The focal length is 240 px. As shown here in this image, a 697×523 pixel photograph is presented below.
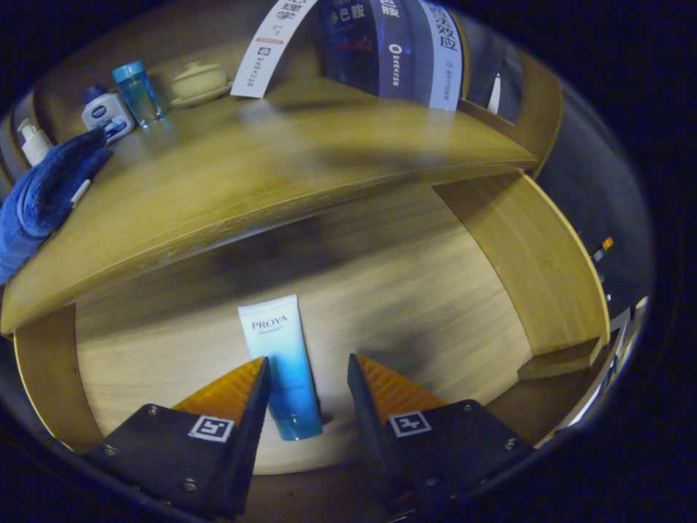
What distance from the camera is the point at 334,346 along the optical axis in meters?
0.16

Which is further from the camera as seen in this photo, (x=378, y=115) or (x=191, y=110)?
(x=191, y=110)

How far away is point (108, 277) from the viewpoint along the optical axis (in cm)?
6.5

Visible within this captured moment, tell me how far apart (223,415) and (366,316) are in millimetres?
129

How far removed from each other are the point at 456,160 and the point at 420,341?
0.476ft

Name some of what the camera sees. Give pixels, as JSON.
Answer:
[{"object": "white pump bottle", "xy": [33, 140]}, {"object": "folded blue towel", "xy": [35, 203]}, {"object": "cream lidded bowl", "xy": [199, 80]}, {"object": "white lotion bottle", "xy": [106, 112]}, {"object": "blue tumbler", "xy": [137, 91]}, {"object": "wooden drawer", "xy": [528, 254]}]

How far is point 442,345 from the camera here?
16.9 cm

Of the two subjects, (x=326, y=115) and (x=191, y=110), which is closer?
(x=326, y=115)

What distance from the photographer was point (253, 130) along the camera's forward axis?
0.12 meters

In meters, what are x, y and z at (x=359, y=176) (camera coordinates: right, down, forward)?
(0.006, -0.041, 0.096)

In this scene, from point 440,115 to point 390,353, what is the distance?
0.734ft

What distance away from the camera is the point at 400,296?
7.38 inches

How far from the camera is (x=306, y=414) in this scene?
124 millimetres

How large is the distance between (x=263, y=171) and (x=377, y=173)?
0.05m

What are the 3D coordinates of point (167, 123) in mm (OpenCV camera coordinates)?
(-189, -185, 161)

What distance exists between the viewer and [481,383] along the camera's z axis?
153mm

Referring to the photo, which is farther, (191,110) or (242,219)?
(191,110)

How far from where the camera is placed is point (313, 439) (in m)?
0.13
